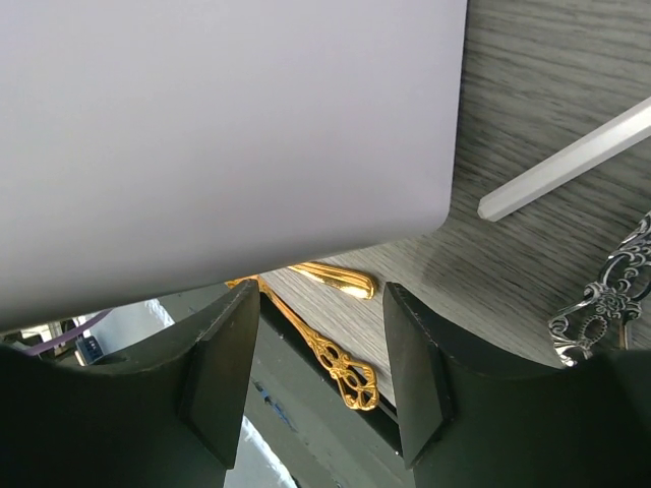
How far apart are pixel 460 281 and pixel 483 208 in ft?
0.098

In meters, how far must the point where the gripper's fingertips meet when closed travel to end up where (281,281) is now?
0.079

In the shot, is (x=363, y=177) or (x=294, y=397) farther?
(x=294, y=397)

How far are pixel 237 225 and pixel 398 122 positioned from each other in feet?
0.176

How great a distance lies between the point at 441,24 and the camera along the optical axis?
0.356 ft

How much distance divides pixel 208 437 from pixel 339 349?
117mm

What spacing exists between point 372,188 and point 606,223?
0.201 ft

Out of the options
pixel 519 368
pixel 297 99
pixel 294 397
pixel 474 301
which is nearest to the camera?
pixel 519 368

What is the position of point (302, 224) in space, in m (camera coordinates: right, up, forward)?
(-0.006, 0.004, 0.092)

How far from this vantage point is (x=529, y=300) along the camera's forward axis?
4.84 inches

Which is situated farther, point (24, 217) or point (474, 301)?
point (474, 301)

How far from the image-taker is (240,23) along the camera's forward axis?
8.5cm

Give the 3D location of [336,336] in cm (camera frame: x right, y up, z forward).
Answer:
(0.5, -4.7, 20.2)

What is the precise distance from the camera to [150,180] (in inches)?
3.15

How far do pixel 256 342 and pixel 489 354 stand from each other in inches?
8.17

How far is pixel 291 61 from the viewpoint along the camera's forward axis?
91 millimetres

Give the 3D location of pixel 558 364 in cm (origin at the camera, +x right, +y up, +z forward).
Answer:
(7.1, -3.7, 12.1)

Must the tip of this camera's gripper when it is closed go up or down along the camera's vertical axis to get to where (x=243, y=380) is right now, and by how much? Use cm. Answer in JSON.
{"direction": "down", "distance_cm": 2.5}

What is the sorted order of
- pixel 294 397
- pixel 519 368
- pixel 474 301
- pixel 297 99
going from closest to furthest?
1. pixel 519 368
2. pixel 297 99
3. pixel 474 301
4. pixel 294 397

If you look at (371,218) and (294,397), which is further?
(294,397)

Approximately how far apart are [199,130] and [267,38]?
0.085 feet

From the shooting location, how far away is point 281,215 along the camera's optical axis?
0.299 feet

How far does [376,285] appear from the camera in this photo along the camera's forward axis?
170mm

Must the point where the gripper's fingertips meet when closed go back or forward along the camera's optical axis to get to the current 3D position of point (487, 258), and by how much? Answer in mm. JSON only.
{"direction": "back", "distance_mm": 20}

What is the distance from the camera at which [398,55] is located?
105 mm

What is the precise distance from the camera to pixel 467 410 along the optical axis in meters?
0.063

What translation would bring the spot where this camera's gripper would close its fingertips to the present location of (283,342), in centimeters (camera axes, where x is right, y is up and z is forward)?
(-2.4, -4.2, 9.3)
